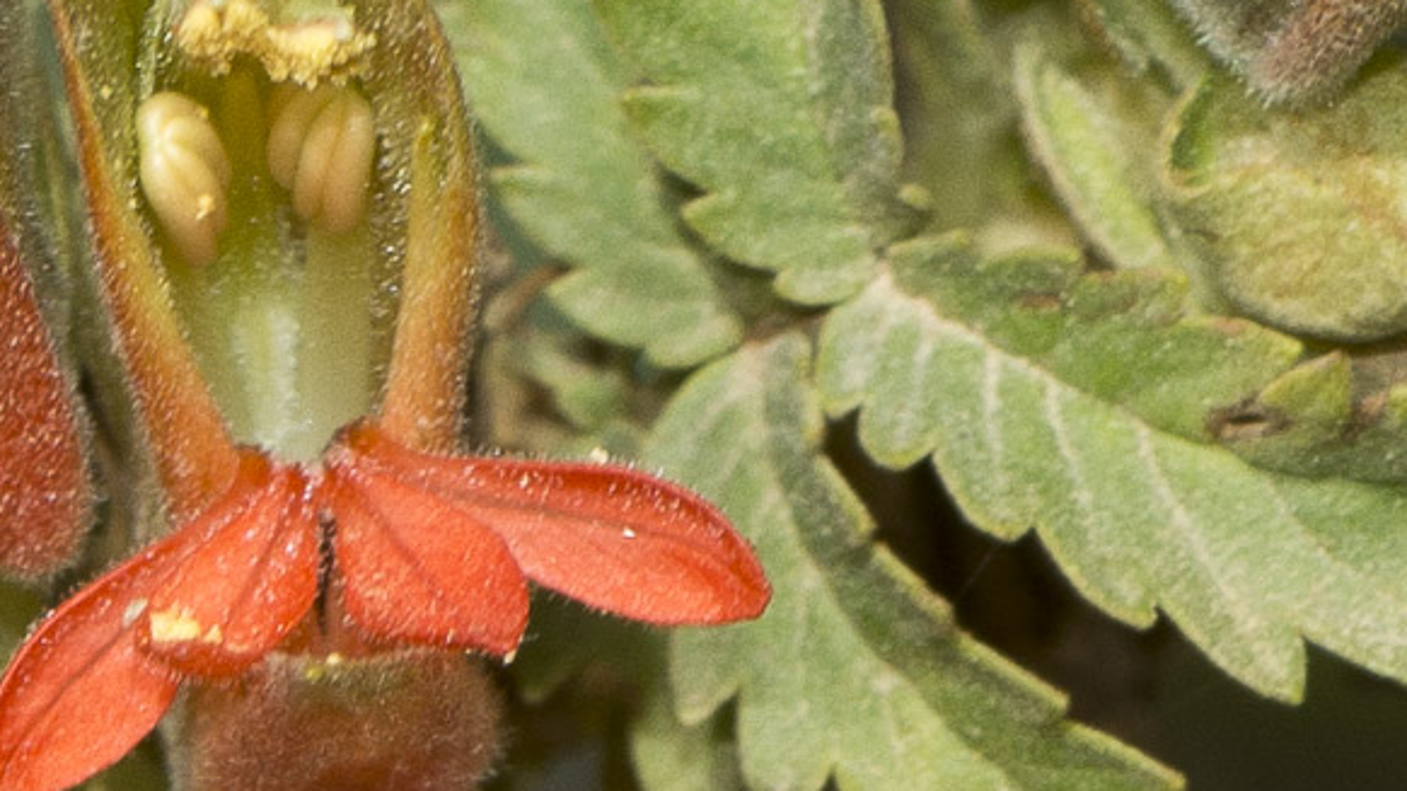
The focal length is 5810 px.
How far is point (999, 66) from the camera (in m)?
0.141
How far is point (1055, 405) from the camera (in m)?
0.134
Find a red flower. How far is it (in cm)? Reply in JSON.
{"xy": [378, 596], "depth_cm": 12.3}
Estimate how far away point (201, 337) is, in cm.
13.4
